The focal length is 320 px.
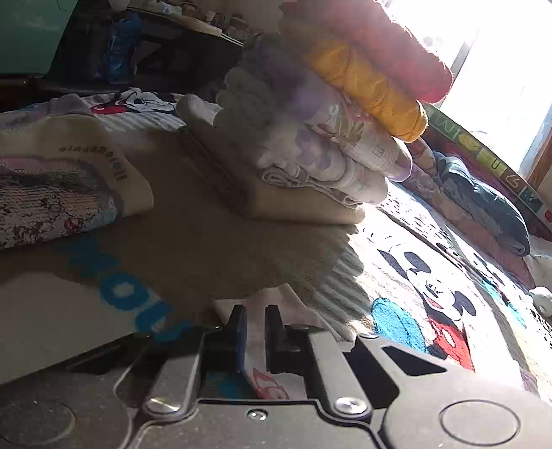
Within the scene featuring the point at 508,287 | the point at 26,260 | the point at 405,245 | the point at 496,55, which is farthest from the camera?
the point at 496,55

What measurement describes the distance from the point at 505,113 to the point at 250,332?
1932 mm

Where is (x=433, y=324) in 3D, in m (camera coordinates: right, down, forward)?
(0.151, 0.093, 0.265)

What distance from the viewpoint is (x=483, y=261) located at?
0.56 meters

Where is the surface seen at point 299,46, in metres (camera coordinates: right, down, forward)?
(0.023, -0.164, 0.258)

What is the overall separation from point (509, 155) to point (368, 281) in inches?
66.96

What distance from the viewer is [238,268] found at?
200 millimetres

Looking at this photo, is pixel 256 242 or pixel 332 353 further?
pixel 256 242

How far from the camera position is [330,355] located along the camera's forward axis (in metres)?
0.08

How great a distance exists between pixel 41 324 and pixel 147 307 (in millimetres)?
55

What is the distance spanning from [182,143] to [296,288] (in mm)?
183

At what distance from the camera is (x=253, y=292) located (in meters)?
0.19

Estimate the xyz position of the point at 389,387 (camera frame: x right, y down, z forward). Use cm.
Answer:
(2.9, 4.0, 6.7)

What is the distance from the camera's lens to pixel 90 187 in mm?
165

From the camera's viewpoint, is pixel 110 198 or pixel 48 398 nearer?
pixel 48 398

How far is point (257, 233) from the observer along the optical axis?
9.40 inches

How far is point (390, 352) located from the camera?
0.282 feet

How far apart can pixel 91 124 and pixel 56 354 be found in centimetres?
16.3

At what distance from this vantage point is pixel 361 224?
356 mm

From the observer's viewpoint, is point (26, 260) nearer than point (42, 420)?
No

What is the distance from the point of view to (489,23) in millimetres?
1241

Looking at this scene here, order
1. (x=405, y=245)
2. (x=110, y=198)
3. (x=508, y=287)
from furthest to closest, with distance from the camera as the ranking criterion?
(x=508, y=287), (x=405, y=245), (x=110, y=198)

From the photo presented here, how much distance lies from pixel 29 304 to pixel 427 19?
2.00m
